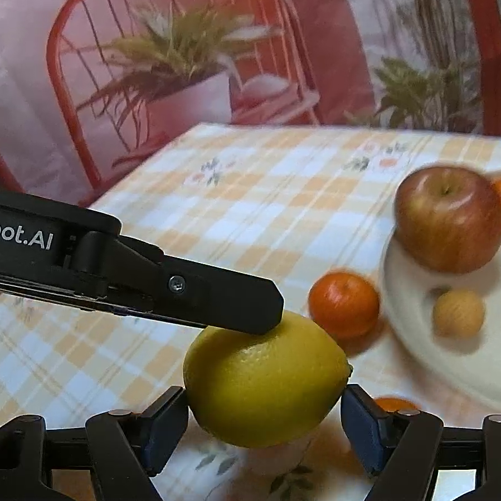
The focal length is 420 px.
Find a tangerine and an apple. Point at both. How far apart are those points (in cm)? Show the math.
Tangerine: pixel (344, 301), depth ~ 21.6 cm
Apple: pixel (449, 210), depth ~ 19.9 cm
Gap in the image plane ~ 7.2 cm
Depth gap = 21.6 - 19.9 = 1.7 cm
Straight-line distance = sqrt(gap in the image plane**2 + depth gap**2) = sqrt(7.2**2 + 1.7**2) = 7.4 cm
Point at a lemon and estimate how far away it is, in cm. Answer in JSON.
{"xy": [266, 389], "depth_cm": 12.5}
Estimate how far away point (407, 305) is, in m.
0.219
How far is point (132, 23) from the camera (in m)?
0.511
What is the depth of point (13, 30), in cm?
44.4
